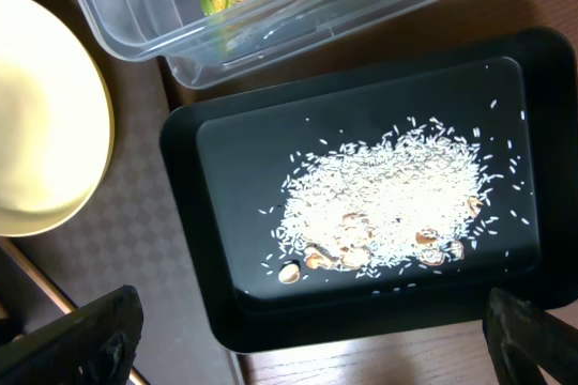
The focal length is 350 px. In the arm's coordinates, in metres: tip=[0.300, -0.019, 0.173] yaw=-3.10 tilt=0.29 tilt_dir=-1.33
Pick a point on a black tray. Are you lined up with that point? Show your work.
Black tray: pixel (231, 135)
Going straight down, the gripper lands at: (322, 203)
Gap right in the image ~ -0.071 m
Gap up in the image ~ 0.052 m
Image right, in the arm's axes = (cos(yaw), sin(yaw)) = (cos(-3.10), sin(-3.10)) = (-0.999, -0.042)
Image up, in the arm's axes = (-sin(yaw), cos(yaw)) = (0.042, -0.999)
Move = gap right * image right + gap up * image up = -0.071 * (-0.999, -0.042) + 0.052 * (0.042, -0.999) = (0.073, -0.049) m
New position = tip + move = (0.300, -0.019) + (0.073, -0.049) = (0.373, -0.068) m
Distance to move = sqrt(0.073**2 + (-0.049)**2) = 0.088 m
Lined up (within 0.02 m)? 0.088 >= 0.02, so no
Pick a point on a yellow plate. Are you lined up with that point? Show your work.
Yellow plate: pixel (41, 129)
Going straight down, the gripper lands at: (322, 203)
Gap right in the image ~ -0.227 m
Gap up in the image ~ 0.055 m
Image right, in the arm's axes = (cos(yaw), sin(yaw)) = (cos(-3.10), sin(-3.10)) = (-0.999, -0.042)
Image up, in the arm's axes = (-sin(yaw), cos(yaw)) = (0.042, -0.999)
Move = gap right * image right + gap up * image up = -0.227 * (-0.999, -0.042) + 0.055 * (0.042, -0.999) = (0.229, -0.045) m
New position = tip + move = (0.300, -0.019) + (0.229, -0.045) = (0.529, -0.064) m
Distance to move = sqrt(0.229**2 + (-0.045)**2) = 0.233 m
Lined up (within 0.02 m)? 0.233 >= 0.02, so no
